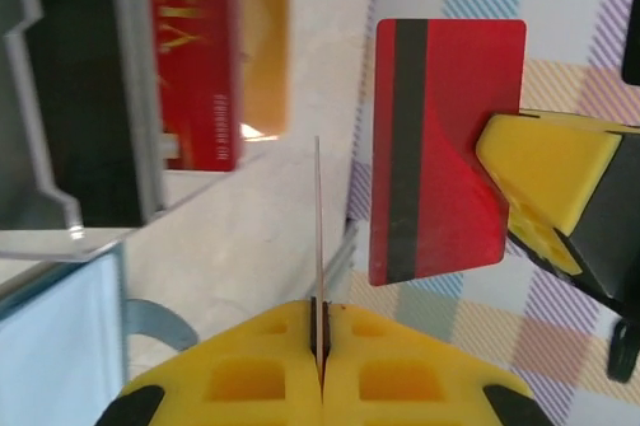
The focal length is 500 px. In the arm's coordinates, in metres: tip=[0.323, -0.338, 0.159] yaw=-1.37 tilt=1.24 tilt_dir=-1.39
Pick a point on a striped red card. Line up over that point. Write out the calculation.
Striped red card: at (440, 154)
Where the gripper would land: left of the image
Error right in the image ≈ 0.082 m
Error up in the image ≈ -0.002 m
Image right, in the arm's axes = (cos(yaw), sin(yaw)) = (cos(-1.37), sin(-1.37)) = (0.199, -0.980)
Image up, in the arm's axes = (-sin(yaw), cos(yaw)) = (0.980, 0.199)
Move = error right * image right + error up * image up = 0.082 * (0.199, -0.980) + (-0.002) * (0.980, 0.199) = (0.014, -0.081) m
New position = tip + move = (0.323, -0.338) + (0.014, -0.081) = (0.337, -0.419) m
Distance to move = sqrt(0.014^2 + (-0.081)^2) = 0.082 m
Already lined up (within 0.02 m)? 0.082 >= 0.02, so no
